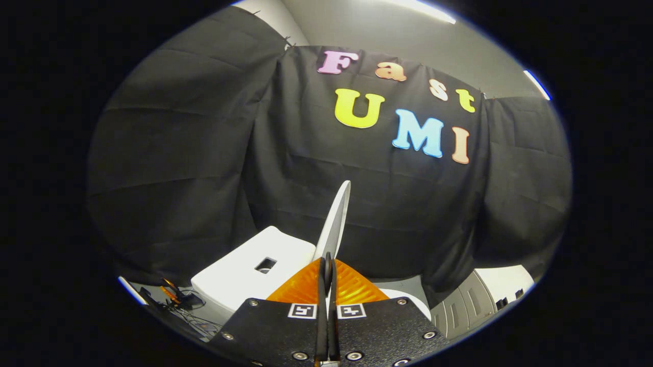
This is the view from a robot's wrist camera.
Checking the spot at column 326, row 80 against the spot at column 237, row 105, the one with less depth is the spot at column 237, row 105.
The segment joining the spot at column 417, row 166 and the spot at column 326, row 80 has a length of nine hundred forty-nine millimetres.
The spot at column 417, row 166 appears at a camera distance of nine hundred sixty-three millimetres.
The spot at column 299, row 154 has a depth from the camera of one thousand twenty-four millimetres.
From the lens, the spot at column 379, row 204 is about one thousand ten millimetres away.
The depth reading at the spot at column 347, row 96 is nine hundred seventy-seven millimetres.
